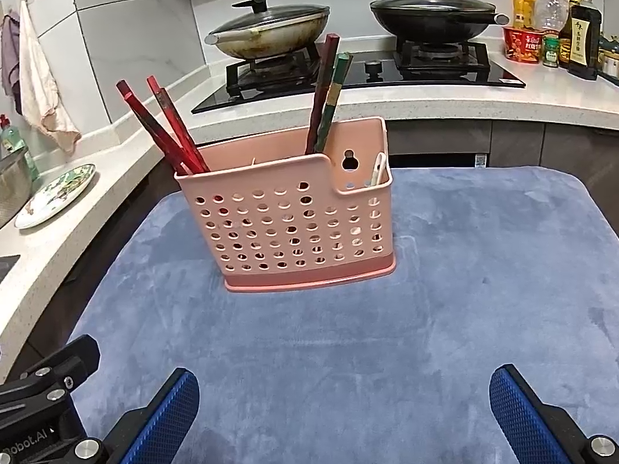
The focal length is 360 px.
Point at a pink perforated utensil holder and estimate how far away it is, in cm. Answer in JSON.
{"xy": [282, 218], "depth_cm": 31.0}
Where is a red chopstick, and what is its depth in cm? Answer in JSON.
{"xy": [195, 157], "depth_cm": 31.0}
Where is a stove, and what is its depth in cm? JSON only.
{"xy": [411, 63], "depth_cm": 77.2}
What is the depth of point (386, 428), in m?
0.254
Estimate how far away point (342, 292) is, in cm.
35.8
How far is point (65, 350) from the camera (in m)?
0.122
